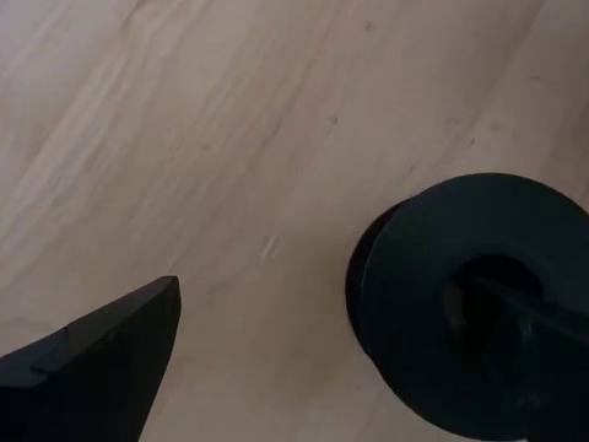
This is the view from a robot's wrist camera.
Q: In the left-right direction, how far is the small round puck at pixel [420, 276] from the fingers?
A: right by 1.0 in
